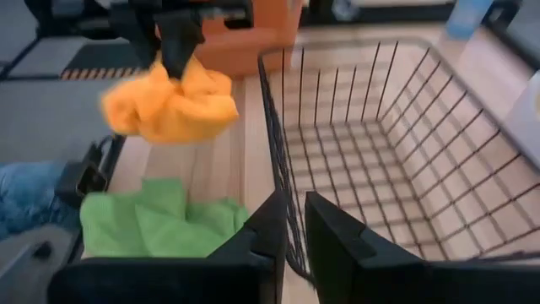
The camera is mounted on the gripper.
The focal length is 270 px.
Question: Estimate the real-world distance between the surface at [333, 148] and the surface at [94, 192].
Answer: 32.2 centimetres

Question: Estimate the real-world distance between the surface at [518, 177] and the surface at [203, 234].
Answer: 41.4 centimetres

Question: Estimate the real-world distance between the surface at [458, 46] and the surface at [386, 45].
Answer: 14.7 centimetres

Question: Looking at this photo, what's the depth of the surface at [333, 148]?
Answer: 40.2 centimetres

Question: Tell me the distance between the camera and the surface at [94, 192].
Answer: 33.5 centimetres

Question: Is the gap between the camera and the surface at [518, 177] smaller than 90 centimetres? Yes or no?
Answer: yes

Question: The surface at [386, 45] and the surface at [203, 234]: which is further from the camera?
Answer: the surface at [386, 45]

